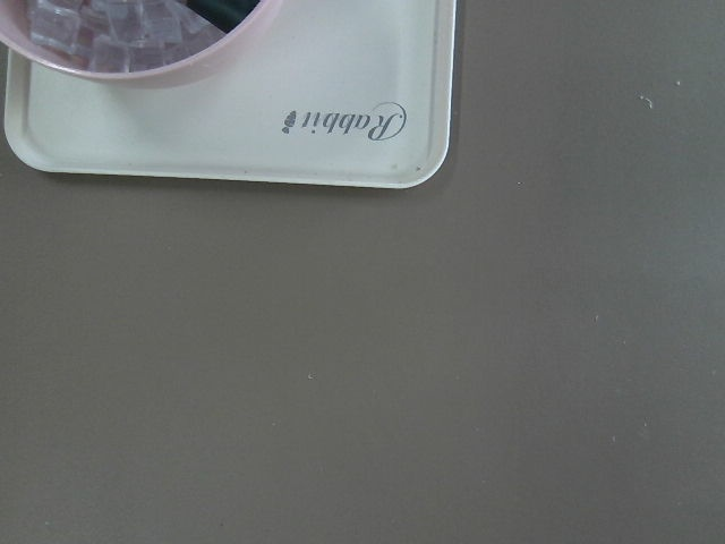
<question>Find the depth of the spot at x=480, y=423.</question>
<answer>Around 374 millimetres</answer>
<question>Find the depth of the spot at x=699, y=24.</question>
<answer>Around 376 millimetres</answer>
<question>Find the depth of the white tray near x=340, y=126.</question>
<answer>Around 367 millimetres</answer>
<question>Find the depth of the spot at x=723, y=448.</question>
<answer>Around 376 millimetres</answer>
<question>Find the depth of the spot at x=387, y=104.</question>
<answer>Around 367 millimetres</answer>
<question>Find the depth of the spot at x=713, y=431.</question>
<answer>Around 376 millimetres</answer>
